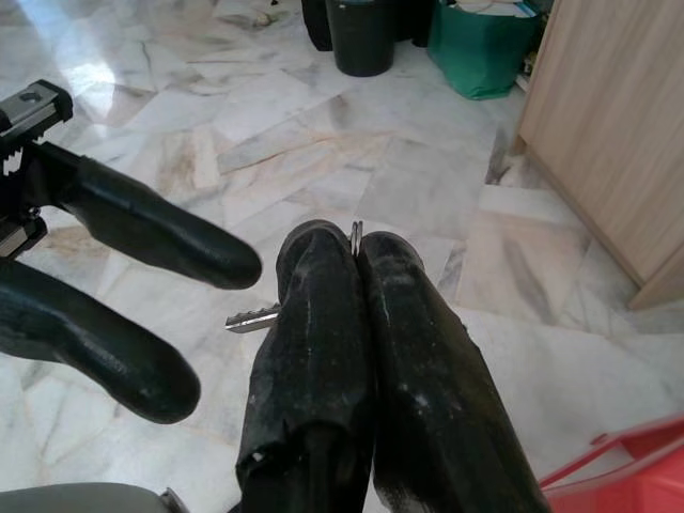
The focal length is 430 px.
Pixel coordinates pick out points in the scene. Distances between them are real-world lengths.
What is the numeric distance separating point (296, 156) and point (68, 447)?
0.878 metres

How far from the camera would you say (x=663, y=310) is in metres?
0.886

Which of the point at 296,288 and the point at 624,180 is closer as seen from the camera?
the point at 296,288

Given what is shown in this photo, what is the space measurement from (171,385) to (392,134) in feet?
4.066

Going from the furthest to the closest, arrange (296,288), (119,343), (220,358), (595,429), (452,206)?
(452,206) → (220,358) → (595,429) → (119,343) → (296,288)

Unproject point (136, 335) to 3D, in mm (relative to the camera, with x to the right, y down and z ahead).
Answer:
(-59, 23, 123)

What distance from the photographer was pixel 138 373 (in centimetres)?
11.6

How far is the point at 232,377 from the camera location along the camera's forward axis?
88.0cm

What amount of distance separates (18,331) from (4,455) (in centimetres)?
94.6

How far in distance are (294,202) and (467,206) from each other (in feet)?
1.480

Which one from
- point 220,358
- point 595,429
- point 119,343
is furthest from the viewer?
point 220,358

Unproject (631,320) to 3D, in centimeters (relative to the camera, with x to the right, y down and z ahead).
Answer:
(59.6, 13.7, 88.1)

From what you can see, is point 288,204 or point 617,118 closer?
point 617,118

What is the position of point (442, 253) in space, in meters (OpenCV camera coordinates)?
(0.238, 0.001, 1.015)

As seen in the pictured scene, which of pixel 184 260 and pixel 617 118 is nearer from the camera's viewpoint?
pixel 184 260

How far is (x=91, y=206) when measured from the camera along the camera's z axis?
0.176 meters

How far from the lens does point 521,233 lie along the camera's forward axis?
1030mm

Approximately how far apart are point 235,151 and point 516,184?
811 mm

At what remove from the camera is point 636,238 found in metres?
0.839

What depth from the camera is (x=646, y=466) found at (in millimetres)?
379

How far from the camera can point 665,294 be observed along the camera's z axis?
849mm

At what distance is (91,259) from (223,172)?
16.44 inches

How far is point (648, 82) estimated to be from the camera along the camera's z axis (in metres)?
0.733
